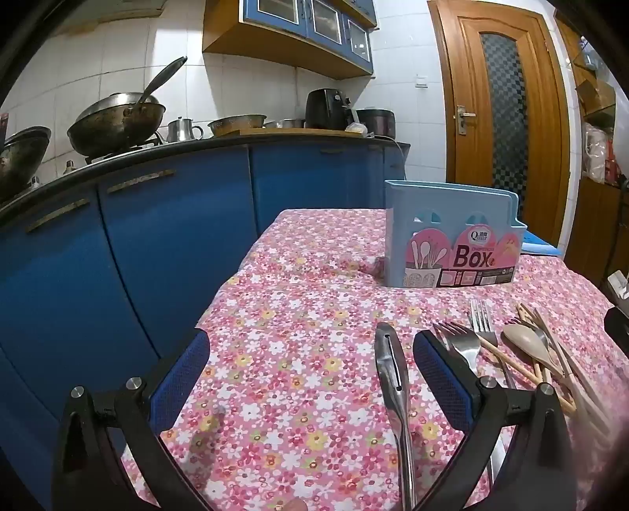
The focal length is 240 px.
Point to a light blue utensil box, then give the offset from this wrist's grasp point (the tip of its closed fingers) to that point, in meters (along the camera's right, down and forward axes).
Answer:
(452, 236), offset (0.148, -0.062, 0.095)

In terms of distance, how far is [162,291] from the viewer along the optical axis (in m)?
0.466

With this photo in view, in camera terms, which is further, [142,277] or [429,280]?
[142,277]

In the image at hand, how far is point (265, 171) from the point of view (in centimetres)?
61.8

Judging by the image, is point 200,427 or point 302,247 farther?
point 302,247

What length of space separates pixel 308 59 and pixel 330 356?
4.964 ft

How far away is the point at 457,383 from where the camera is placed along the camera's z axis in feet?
0.211

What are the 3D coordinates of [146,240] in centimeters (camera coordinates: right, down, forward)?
(-34.5, -4.5, 41.2)

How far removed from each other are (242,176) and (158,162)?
22.7cm

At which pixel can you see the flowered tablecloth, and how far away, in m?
(299, 299), 0.246 m

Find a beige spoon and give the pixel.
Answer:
(527, 346)

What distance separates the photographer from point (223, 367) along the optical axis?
166 mm

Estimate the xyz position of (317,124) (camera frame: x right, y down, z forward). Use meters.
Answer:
(0.020, -0.724, 1.127)

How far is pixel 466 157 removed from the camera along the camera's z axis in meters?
1.110

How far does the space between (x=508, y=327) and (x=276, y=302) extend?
232mm

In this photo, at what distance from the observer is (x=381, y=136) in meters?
1.215

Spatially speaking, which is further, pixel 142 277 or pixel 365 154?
pixel 365 154

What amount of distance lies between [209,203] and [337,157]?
550 millimetres

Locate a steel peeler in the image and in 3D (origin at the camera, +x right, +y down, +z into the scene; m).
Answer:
(389, 370), at (0.055, 0.077, 0.155)

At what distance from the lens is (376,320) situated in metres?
0.212

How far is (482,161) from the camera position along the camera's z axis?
1071mm
